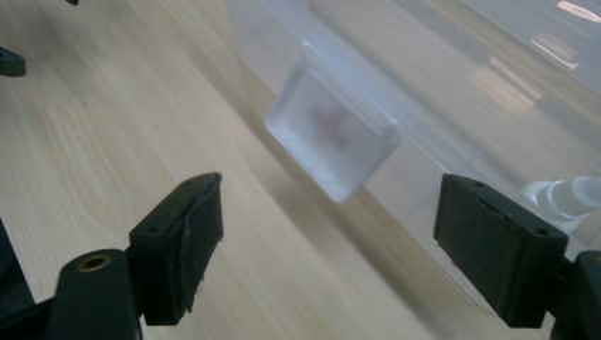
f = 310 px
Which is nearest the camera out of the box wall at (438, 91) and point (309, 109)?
point (309, 109)
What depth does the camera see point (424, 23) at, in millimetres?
about 291 mm
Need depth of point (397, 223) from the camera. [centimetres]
about 21.4 cm
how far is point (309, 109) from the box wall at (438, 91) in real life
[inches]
about 5.7 in
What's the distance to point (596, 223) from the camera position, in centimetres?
about 21.5 cm
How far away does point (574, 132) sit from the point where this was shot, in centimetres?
about 24.5 cm
